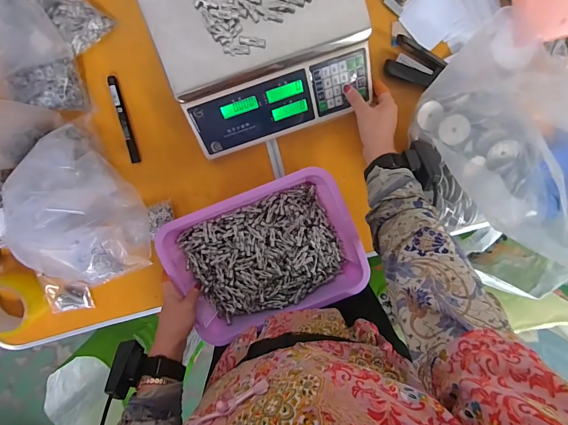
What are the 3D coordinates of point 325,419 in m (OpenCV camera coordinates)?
(0.029, 0.142, 0.226)

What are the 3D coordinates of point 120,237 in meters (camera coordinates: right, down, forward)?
(-0.278, 0.043, 0.561)

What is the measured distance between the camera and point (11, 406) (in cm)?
141.0

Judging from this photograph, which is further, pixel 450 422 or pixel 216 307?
pixel 216 307

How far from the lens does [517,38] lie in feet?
1.61

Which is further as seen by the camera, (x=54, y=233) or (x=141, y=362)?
(x=54, y=233)

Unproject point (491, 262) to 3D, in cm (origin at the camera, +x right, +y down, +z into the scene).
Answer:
(59.3, 14.5, 94.4)

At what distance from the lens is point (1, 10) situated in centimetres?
44.1

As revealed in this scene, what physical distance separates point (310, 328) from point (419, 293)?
169 mm

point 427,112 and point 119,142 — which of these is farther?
point 119,142

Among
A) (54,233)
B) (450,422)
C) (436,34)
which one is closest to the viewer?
(450,422)

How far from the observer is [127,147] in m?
0.56

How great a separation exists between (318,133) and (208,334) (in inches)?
15.50

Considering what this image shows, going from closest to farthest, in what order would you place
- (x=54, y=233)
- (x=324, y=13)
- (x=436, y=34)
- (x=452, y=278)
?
1. (x=452, y=278)
2. (x=324, y=13)
3. (x=54, y=233)
4. (x=436, y=34)

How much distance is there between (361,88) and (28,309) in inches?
26.21

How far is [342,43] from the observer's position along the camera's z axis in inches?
18.25

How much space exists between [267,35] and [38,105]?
1.230ft

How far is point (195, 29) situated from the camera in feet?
1.44

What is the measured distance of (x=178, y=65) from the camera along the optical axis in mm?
449

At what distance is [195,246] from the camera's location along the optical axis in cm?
55.3

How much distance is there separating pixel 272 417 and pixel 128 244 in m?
0.43

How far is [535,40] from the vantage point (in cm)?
48.4

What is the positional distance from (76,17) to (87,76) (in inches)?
3.26
